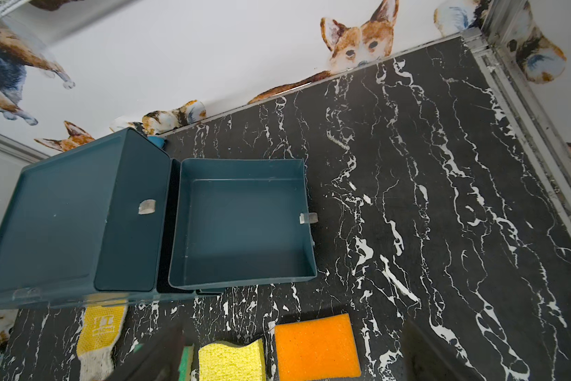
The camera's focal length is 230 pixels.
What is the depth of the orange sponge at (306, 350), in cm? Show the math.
True size ≈ 11.4 cm
Edges: (277, 354), (355, 344)
Size in pixels = √((355 - 277)² + (354 - 344)²) = 79 px
Depth = focal length · true size / size in pixels = 230 · 11.4 / 79 = 33.2 cm
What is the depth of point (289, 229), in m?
0.413
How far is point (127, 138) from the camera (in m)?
0.291
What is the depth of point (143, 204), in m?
0.287
